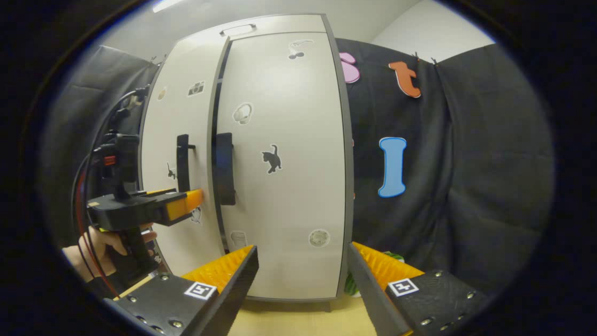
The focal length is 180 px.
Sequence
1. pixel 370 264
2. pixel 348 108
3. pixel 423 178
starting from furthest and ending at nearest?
1. pixel 423 178
2. pixel 348 108
3. pixel 370 264

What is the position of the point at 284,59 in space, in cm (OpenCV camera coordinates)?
(-3.3, -27.4, 31.0)

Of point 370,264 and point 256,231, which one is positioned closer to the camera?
point 370,264

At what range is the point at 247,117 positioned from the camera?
0.31 m

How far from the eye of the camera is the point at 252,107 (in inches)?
12.20

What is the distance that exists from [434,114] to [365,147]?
19.20 inches

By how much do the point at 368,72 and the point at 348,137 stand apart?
0.64 m

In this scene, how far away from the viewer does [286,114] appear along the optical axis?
308mm

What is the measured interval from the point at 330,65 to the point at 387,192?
61.0 centimetres

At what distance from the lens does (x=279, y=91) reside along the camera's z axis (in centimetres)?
30.9

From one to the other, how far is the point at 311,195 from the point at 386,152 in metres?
0.52

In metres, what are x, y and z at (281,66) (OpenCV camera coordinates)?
(-0.036, -0.249, 0.310)

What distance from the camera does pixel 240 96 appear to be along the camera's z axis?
31.0cm

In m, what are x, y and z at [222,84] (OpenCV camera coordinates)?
(-0.167, -0.210, 0.311)

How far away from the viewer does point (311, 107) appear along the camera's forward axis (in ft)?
1.00

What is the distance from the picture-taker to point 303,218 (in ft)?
1.01

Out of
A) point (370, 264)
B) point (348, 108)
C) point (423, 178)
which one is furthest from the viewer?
point (423, 178)

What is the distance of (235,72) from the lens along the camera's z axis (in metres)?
0.31

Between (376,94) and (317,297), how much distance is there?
88.4 cm

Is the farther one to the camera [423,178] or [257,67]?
[423,178]

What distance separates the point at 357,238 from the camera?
2.222 feet

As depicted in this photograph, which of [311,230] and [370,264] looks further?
[311,230]

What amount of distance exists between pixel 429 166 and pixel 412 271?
798 mm
